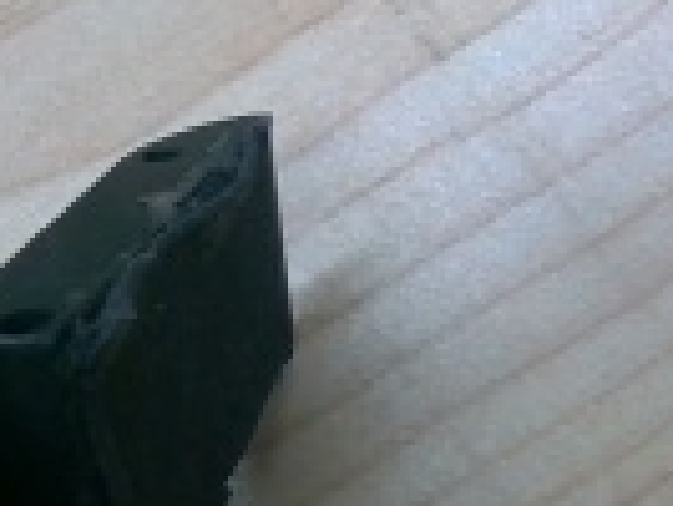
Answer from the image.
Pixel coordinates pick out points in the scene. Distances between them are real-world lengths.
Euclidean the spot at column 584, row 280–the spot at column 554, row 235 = 0.6 centimetres
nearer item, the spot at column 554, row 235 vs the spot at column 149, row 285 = the spot at column 149, row 285
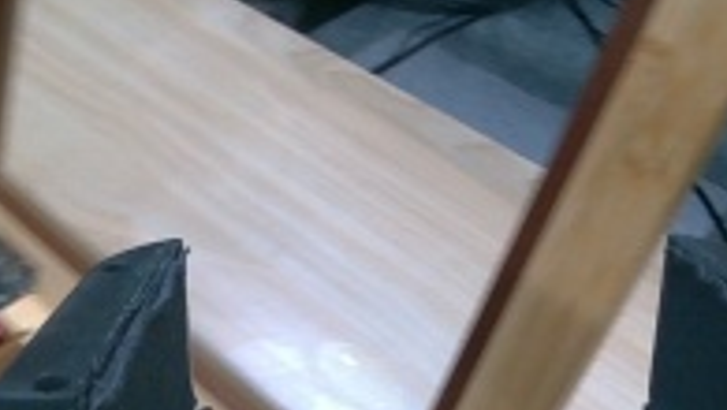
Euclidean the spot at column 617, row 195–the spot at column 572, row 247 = 1.3 centimetres
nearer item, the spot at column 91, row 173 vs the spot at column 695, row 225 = the spot at column 91, row 173
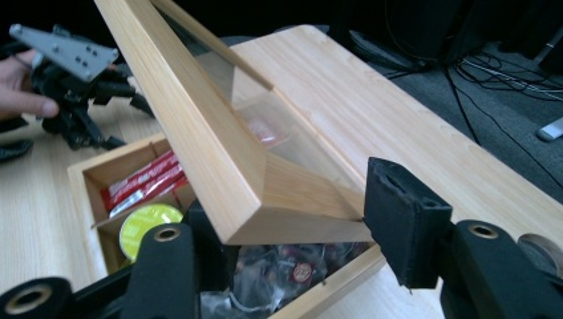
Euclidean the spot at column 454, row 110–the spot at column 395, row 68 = 39.5 centimetres
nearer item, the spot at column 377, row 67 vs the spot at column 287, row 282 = the spot at column 287, row 282
